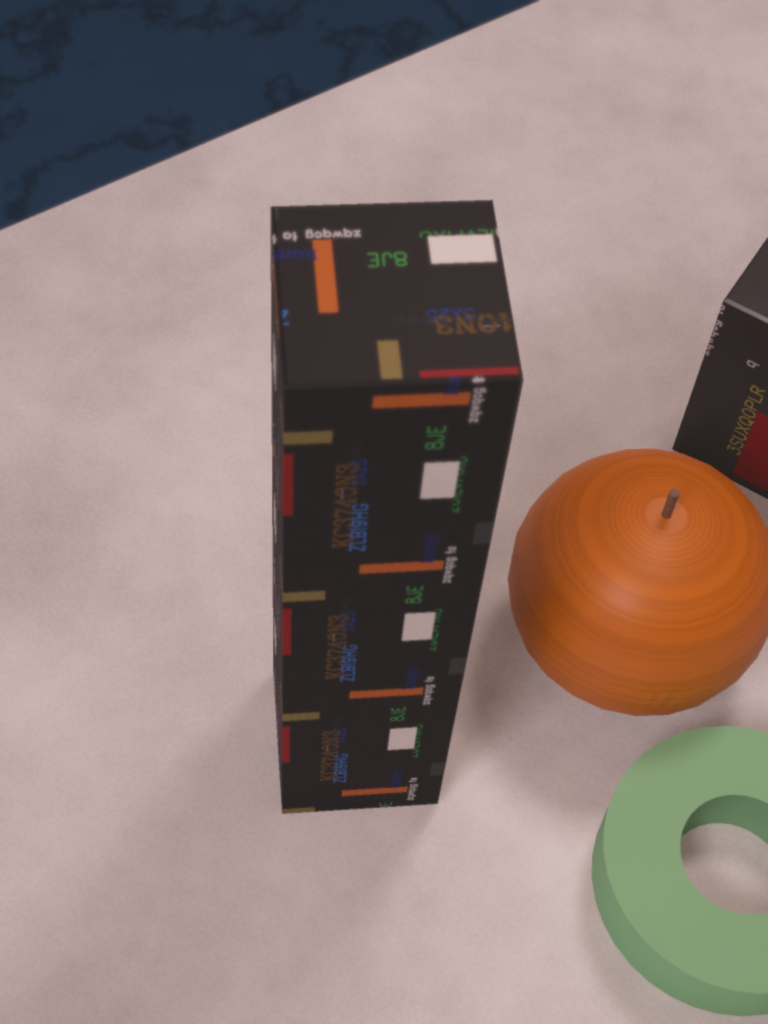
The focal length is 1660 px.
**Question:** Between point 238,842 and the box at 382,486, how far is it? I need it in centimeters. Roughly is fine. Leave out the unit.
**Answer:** 16

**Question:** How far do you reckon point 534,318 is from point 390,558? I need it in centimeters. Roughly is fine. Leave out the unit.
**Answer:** 22

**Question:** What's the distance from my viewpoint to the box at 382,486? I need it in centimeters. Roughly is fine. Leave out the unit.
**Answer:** 31

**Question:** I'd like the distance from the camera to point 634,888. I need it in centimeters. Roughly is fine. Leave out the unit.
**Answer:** 41

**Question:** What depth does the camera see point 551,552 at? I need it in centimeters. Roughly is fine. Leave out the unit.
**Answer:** 42

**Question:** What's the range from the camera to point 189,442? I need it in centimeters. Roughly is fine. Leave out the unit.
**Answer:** 50

